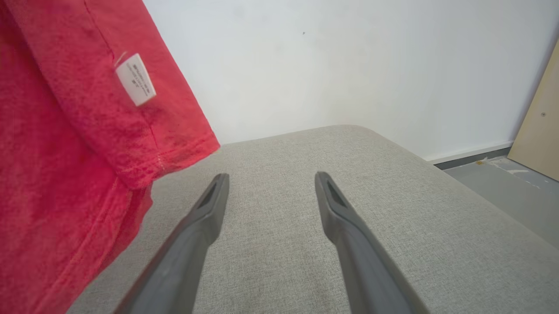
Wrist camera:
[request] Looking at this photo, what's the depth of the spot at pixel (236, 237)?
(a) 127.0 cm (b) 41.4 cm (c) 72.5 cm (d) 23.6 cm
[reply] d
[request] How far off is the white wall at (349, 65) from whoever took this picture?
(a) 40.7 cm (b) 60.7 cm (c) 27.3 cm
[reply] b
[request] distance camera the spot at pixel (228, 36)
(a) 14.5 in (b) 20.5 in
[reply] b
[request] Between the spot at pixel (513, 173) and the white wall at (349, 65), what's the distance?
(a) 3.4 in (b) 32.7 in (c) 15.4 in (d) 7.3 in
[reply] b
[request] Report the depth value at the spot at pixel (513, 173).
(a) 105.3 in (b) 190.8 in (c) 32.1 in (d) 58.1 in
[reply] c
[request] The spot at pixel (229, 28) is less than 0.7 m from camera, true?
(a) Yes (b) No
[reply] a
